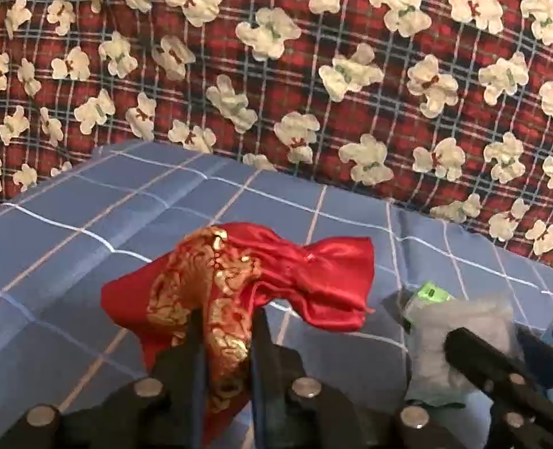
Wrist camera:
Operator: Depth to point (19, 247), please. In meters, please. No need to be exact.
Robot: 0.22
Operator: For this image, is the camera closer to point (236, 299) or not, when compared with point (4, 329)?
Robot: yes
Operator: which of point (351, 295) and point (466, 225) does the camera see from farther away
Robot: point (466, 225)
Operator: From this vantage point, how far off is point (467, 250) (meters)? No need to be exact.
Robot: 0.41
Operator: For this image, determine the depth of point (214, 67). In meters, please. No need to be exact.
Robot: 0.42
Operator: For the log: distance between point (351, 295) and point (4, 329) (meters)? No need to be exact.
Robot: 0.19
